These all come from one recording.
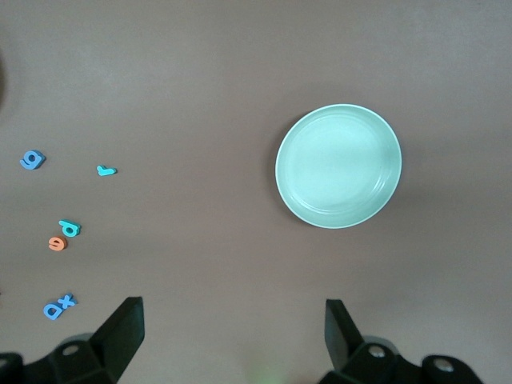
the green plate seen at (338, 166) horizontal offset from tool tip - Right 5.7 inches.
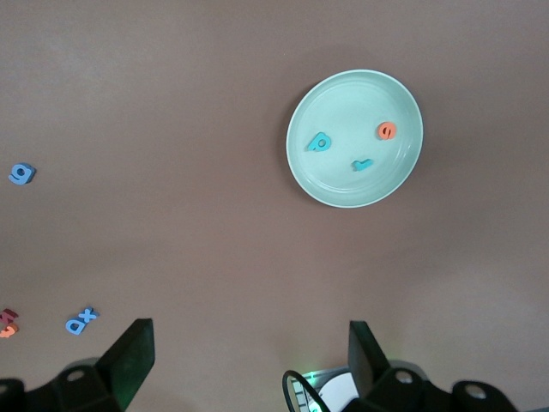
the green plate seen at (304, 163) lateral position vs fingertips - Right 2.2 inches.
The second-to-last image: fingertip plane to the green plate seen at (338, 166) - 13.8 inches.
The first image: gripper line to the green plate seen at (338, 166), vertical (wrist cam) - Up 2.5 inches.
